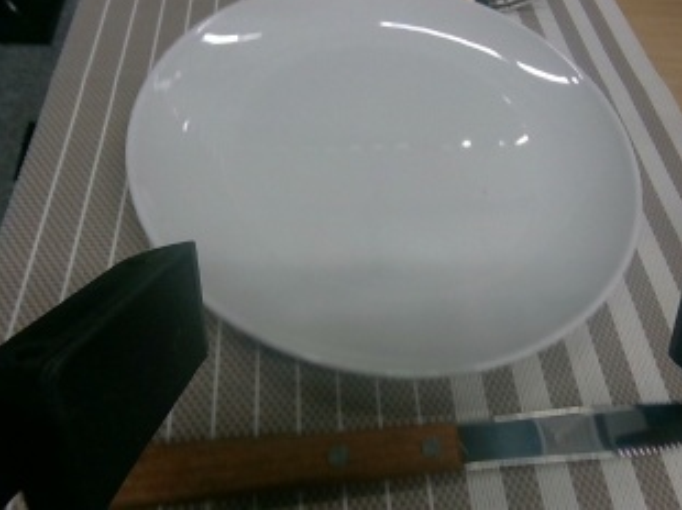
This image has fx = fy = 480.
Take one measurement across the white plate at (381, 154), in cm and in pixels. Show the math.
Physical size ~ 19.3 cm
Edges: (130, 179), (636, 179)
Apparent size = 636 - 130 = 506 px
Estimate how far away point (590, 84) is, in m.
0.224
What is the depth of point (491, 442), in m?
0.149
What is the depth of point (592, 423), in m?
0.158
